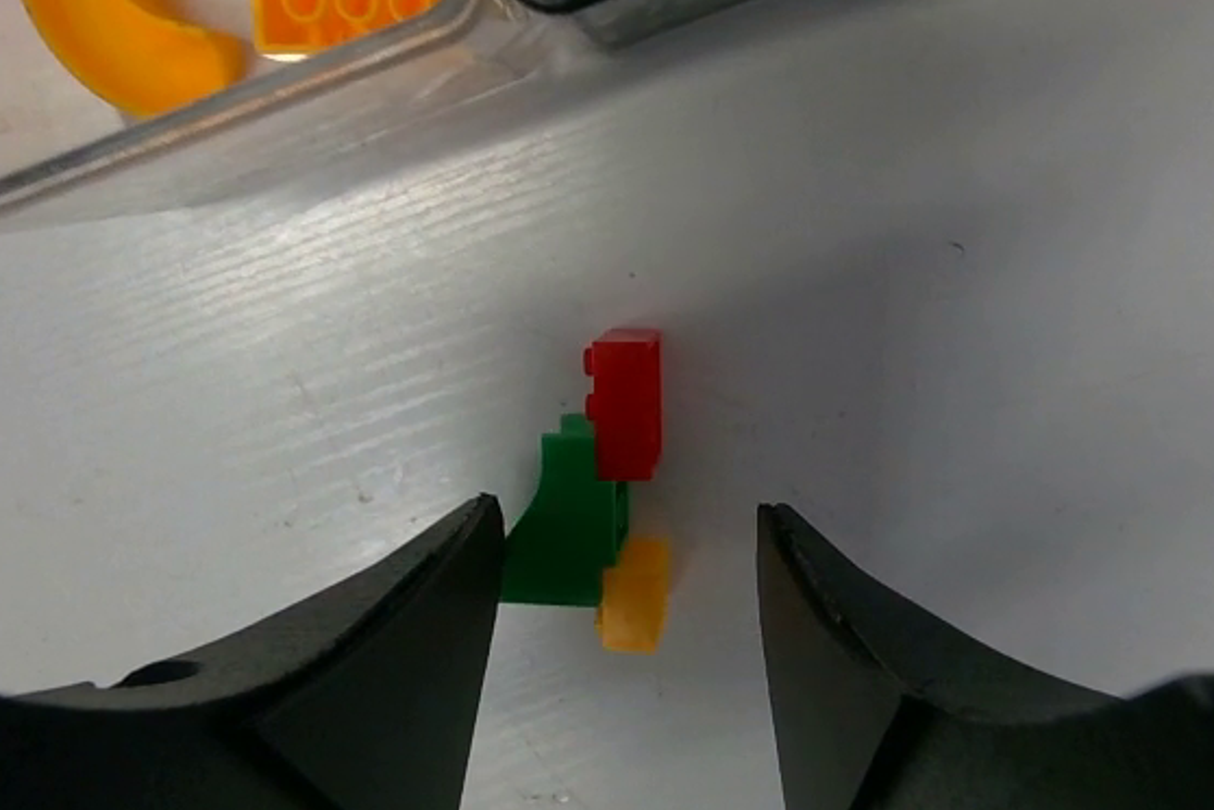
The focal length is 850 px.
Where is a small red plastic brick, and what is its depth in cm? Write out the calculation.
Position in the image: (623, 358)
Endpoints: (622, 329), (622, 480)
Size in pixels = 480 - 329 = 151 px
Real size ≈ 2.6 cm
Depth = focal length × real size / size in pixels = 850 × 2.6 / 151 = 14.6 cm
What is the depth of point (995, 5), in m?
0.142
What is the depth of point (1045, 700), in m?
0.070
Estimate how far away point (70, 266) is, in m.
0.152
